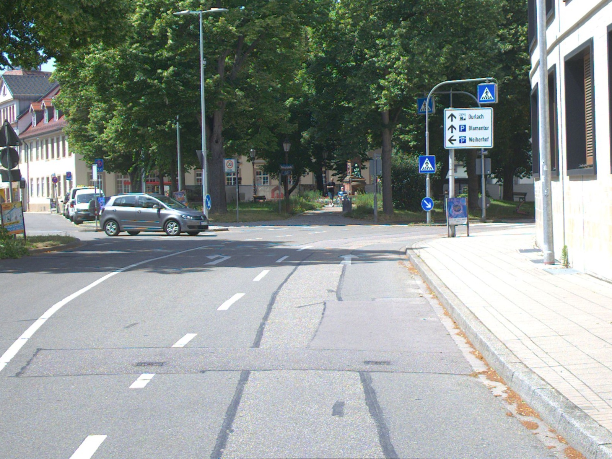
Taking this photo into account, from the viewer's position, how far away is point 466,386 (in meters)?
10.4

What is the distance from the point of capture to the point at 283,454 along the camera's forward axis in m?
7.76

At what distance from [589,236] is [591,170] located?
1.26 meters

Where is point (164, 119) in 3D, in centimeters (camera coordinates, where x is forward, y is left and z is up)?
(7271, 783, 608)

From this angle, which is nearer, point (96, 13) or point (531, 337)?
point (531, 337)

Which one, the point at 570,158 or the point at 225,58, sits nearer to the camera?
the point at 570,158

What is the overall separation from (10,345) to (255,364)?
10.1 feet

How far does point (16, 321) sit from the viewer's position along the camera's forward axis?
16.1 meters

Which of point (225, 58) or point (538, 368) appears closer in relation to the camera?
point (538, 368)

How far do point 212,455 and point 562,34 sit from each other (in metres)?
18.5

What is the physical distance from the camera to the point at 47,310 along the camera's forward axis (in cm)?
1743

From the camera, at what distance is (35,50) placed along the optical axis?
43.1m

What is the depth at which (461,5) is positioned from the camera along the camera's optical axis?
64.0m

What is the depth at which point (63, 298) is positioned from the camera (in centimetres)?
1963

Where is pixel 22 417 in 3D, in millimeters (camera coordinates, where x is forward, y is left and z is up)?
(9162, 1972, -1300)

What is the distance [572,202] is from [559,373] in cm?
1423

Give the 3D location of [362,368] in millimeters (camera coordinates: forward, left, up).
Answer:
(11480, -497, -1208)

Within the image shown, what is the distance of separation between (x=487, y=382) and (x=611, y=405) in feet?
7.62

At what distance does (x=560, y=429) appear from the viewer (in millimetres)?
8542

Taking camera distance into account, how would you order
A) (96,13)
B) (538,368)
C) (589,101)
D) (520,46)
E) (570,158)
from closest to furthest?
1. (538,368)
2. (589,101)
3. (570,158)
4. (96,13)
5. (520,46)

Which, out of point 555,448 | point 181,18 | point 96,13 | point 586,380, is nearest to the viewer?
point 555,448

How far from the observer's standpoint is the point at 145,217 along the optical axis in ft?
159

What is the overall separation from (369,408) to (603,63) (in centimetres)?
1167
